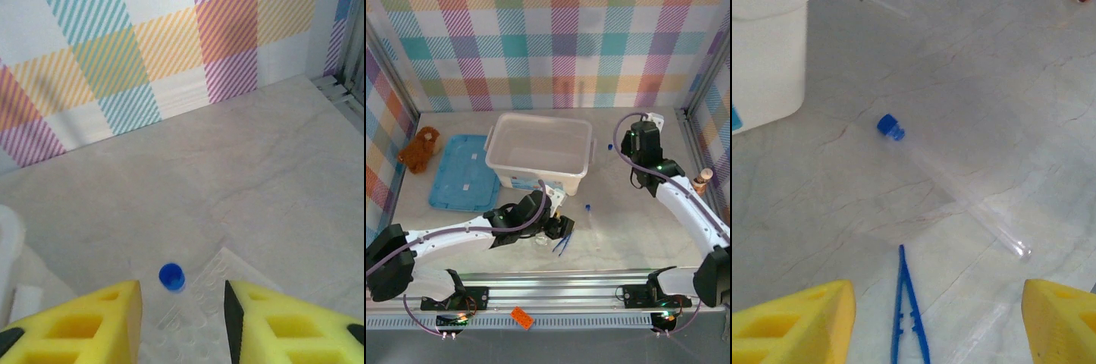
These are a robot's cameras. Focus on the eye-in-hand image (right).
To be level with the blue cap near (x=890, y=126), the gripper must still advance 16.2 centimeters.
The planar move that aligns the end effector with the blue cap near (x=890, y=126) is 3.6 centimeters to the left and 1.0 centimeters up.
